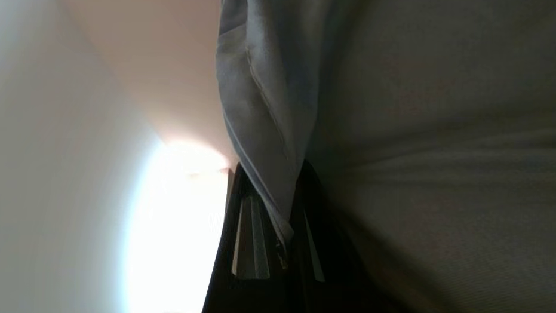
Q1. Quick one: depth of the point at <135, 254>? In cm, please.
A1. 193

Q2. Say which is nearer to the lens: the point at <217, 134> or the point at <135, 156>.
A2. point at <135, 156>

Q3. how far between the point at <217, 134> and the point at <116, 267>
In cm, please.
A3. 96

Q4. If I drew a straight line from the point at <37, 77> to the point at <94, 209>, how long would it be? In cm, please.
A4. 59

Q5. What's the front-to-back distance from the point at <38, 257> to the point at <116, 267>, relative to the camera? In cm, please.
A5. 44

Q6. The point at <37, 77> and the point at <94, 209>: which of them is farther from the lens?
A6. point at <94, 209>

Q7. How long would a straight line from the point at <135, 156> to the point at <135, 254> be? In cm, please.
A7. 51

